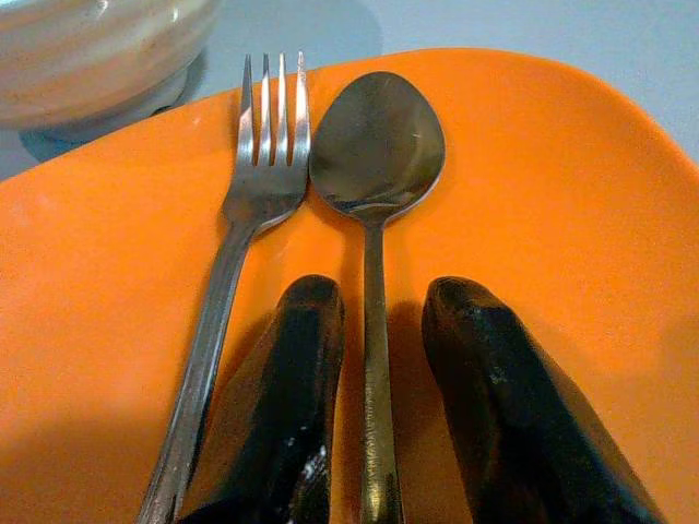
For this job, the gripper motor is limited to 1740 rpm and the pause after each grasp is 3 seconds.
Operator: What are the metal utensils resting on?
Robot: An orange plate
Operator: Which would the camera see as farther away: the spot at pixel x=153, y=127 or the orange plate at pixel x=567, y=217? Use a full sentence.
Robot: Between the orange plate at pixel x=567, y=217 and the spot at pixel x=153, y=127, the one that lies farther from the camera is the spot at pixel x=153, y=127.
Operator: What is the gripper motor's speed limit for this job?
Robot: 1740 rpm
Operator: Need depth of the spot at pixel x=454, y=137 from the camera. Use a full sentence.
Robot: In this image, the depth of the spot at pixel x=454, y=137 is roughly 13.3 centimetres.
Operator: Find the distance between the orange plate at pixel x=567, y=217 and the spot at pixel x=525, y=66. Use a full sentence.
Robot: A string stretched from the orange plate at pixel x=567, y=217 to the spot at pixel x=525, y=66 would measure 4.9 centimetres.
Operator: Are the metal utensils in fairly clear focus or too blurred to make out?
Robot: Fairly clear focus
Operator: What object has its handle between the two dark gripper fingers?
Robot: A spoon
